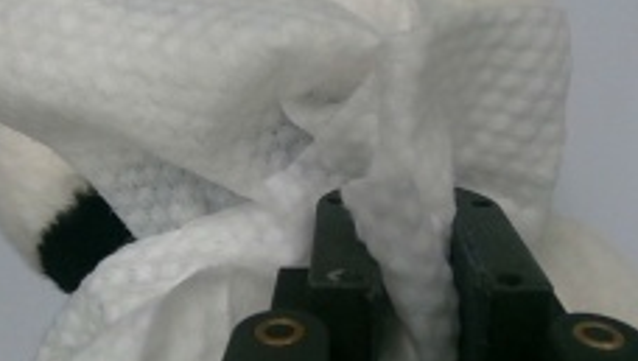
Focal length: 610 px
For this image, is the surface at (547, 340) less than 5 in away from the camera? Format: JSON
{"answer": true}

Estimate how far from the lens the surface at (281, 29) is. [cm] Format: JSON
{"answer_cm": 9.4}

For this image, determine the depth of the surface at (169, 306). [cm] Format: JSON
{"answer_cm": 9.9}

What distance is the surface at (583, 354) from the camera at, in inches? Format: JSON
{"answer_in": 2.5}

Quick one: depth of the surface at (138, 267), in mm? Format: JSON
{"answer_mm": 109}

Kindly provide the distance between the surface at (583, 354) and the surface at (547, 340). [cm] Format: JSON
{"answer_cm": 0.5}

